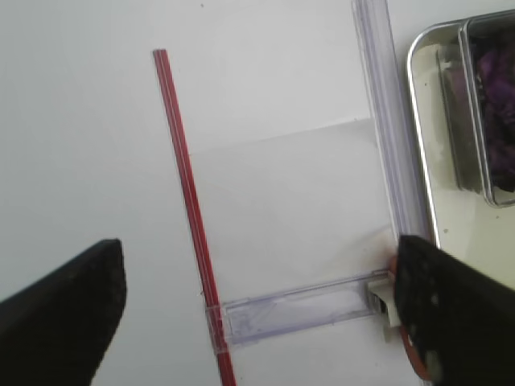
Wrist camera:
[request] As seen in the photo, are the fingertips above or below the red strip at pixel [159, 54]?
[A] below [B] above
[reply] [A]
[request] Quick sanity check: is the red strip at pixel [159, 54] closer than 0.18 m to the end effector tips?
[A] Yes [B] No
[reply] [B]
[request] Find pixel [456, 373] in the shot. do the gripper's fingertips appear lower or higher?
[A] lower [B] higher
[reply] [B]
